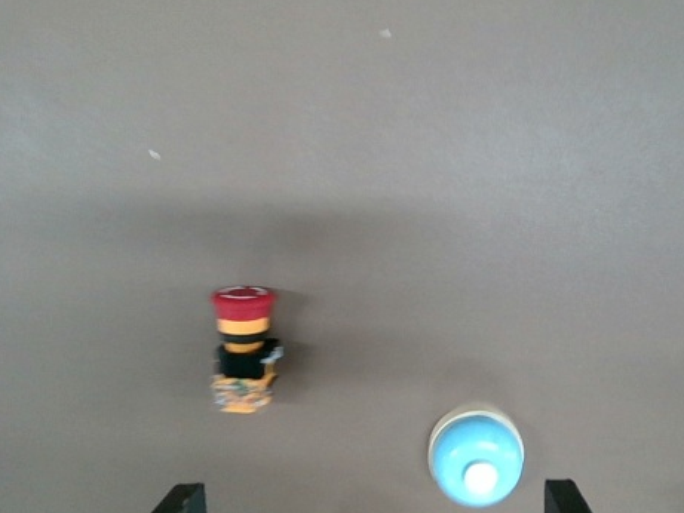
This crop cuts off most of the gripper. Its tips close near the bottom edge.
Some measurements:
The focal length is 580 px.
the light blue dome bell horizontal side vs hand = right
the light blue dome bell axial distance ahead of gripper (centimeters) = 19
